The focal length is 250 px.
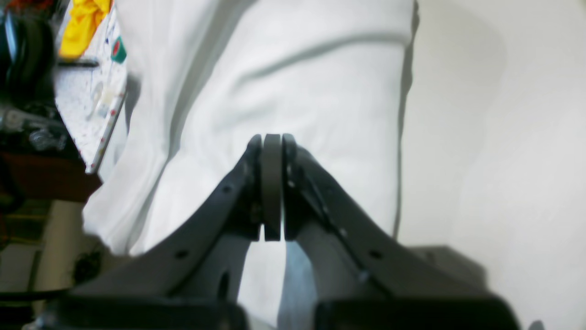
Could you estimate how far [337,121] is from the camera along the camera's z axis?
7.01 inches

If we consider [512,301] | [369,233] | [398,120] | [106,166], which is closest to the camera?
[369,233]

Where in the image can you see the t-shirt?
[320,92]

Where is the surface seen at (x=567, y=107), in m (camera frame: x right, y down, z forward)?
(0.129, -0.027, 0.116)

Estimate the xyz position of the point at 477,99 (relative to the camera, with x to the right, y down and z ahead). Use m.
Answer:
(0.102, -0.036, 0.137)

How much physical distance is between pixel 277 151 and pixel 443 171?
9.9 cm

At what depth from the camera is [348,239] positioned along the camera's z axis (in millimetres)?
63

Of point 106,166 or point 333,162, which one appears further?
point 106,166

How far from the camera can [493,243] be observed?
121mm

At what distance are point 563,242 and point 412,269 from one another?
0.11 metres

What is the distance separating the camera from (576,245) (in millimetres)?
105

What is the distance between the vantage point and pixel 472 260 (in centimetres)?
12.4

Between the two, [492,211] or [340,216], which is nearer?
[340,216]

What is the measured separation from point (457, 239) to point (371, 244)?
0.10 meters

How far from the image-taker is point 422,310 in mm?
38

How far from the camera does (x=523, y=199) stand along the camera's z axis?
0.389 ft

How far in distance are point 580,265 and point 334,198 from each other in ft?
0.38

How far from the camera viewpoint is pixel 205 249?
60 millimetres
